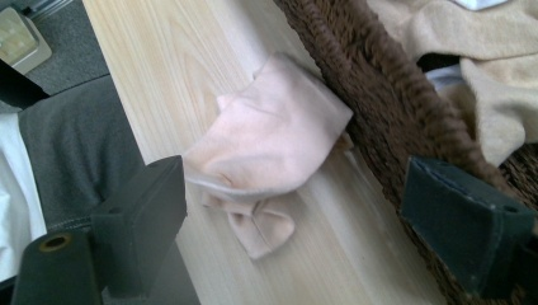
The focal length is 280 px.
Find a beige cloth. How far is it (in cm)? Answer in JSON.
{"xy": [262, 149], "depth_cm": 18.6}
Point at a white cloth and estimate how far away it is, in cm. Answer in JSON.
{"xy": [23, 228], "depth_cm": 28.7}
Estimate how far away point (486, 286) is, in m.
0.063
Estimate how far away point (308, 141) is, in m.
0.181
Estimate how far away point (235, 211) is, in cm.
17.7
